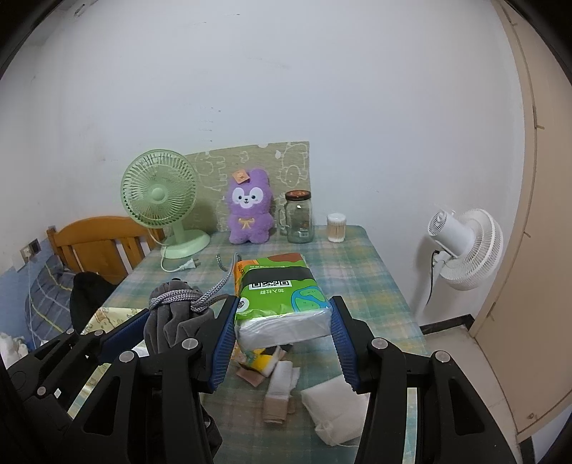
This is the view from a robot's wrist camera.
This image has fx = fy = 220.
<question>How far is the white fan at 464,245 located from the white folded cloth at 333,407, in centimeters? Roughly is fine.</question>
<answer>~63 centimetres</answer>
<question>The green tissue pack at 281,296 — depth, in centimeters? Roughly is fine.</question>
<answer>~11 centimetres</answer>
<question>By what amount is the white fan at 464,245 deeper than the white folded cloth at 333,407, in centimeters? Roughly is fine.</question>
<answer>~32 centimetres</answer>
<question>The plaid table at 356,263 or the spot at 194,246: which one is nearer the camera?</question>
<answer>the plaid table at 356,263</answer>
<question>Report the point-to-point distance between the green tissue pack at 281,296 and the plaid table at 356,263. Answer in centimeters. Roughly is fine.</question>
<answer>~44 centimetres</answer>
